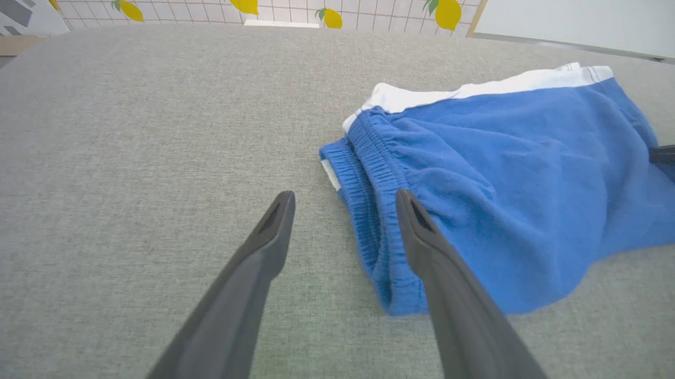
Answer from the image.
- Tell me the distance between the surface at (521, 355) and the surface at (613, 347).
1: 224mm 2: 152mm
- 2
- Distance of the surface at (482, 48) from the lens?
1: 306mm 2: 516mm
- 1
- How much distance lies between the surface at (482, 48) and the surface at (106, 185), point to point?
1: 90mm 2: 821mm 3: 393mm 4: 188mm
- 3
- Distance, the surface at (281, 227) to the surface at (506, 115)?
1: 436mm 2: 132mm 3: 197mm 4: 293mm
- 3
- So how far away from us is the surface at (559, 116) in this picture?
1: 463mm 2: 202mm 3: 306mm
- 2
- Is the surface at (521, 355) more distant from the camera than 100mm?
1: No 2: Yes
- 1
- Tell me how far into the scene the surface at (281, 227) sits, measured from the camera.
1: 86mm 2: 153mm
- 1
- The surface at (106, 185) vs the surface at (506, 115), which is nearer the lens?
1: the surface at (106, 185) 2: the surface at (506, 115)
- 1
